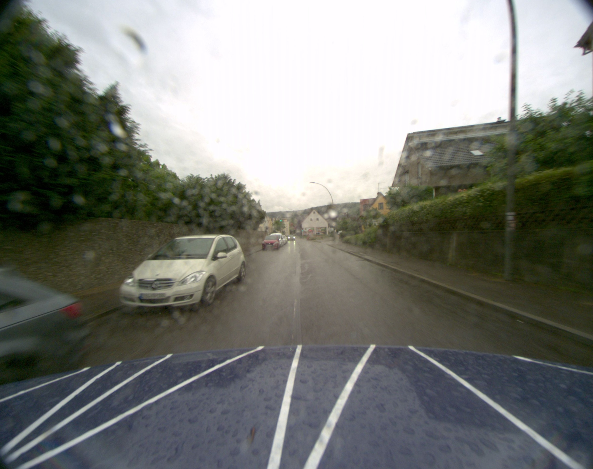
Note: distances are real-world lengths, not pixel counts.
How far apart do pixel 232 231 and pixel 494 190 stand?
60.0 feet

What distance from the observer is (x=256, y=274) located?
357 inches

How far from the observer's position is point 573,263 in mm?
4430

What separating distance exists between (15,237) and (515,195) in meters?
11.8

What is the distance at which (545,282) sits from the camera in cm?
491

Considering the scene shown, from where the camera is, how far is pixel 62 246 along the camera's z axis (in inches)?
235

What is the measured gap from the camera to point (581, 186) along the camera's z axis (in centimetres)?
451

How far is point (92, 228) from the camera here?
270 inches

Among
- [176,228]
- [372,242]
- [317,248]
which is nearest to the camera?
[176,228]

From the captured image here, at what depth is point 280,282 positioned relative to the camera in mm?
7415

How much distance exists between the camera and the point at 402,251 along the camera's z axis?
11957 millimetres

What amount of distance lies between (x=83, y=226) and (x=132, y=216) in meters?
7.33

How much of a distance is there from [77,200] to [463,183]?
2276 centimetres

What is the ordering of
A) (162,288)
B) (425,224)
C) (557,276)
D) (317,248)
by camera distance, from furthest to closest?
(317,248) → (425,224) → (557,276) → (162,288)

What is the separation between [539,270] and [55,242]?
12167mm

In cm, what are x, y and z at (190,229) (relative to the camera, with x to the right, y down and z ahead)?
(-621, -25, 1278)

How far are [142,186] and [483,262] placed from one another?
52.9ft

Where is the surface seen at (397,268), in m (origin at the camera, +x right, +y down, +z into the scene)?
(4.43, 1.48, 9.43)

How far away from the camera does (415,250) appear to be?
1065 centimetres

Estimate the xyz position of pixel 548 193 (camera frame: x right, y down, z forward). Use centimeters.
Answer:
(603, -98, 508)

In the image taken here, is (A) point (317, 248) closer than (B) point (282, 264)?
No

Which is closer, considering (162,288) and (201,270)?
(162,288)

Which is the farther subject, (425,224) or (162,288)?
(425,224)
